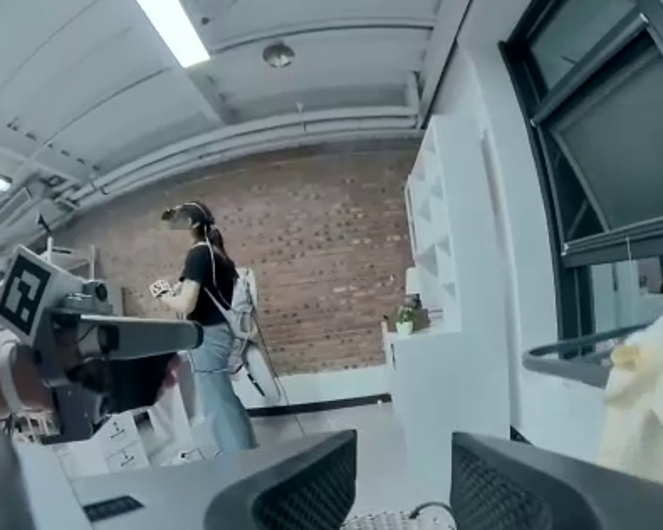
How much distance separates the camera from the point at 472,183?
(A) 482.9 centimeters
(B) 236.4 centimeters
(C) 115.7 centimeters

(C)

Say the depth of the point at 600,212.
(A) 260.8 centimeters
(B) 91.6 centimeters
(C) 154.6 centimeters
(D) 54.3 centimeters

(B)

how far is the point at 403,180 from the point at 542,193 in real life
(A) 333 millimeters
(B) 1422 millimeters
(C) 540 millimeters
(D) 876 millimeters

(B)

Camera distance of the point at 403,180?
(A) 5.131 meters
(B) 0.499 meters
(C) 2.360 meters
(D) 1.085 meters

(C)

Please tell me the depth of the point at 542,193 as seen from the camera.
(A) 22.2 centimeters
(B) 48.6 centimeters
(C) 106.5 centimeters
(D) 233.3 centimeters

(C)

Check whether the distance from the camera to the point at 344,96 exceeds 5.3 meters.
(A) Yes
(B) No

(B)

